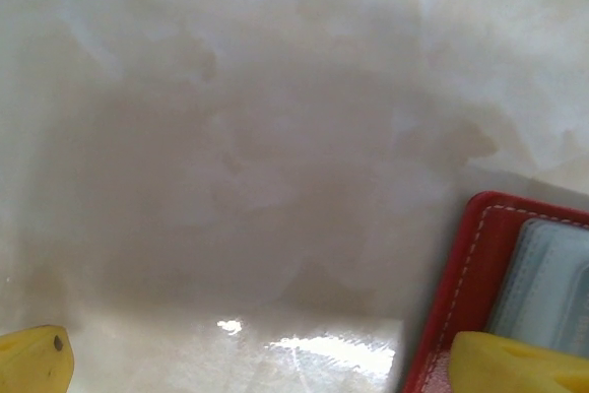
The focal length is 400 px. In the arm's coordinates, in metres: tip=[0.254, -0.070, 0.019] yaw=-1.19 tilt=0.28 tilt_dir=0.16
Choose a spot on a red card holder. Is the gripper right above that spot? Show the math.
Red card holder: at (495, 215)
Going straight down, the gripper lands at: (258, 326)
Error right in the picture ≈ 0.058 m
Error up in the picture ≈ 0.031 m
Picture right, in the arm's axes = (cos(yaw), sin(yaw)) = (cos(-1.19), sin(-1.19)) = (0.372, -0.928)
Picture up, in the arm's axes = (-sin(yaw), cos(yaw)) = (0.928, 0.372)
Move = error right × picture right + error up × picture up = 0.058 × (0.372, -0.928) + 0.031 × (0.928, 0.372) = (0.050, -0.042) m
New position = tip + move = (0.254, -0.070) + (0.050, -0.042) = (0.304, -0.112) m
Distance to move = √(0.050² + (-0.042)²) = 0.065 m
Lined up (within 0.02 m)? 0.065 ≥ 0.02, so no
